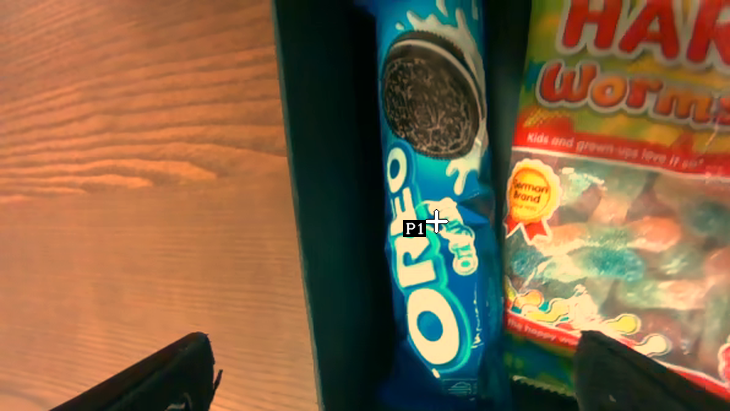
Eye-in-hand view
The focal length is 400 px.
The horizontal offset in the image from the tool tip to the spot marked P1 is 0.7 in to the right.
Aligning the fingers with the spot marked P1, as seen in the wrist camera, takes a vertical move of 0.3 in up.
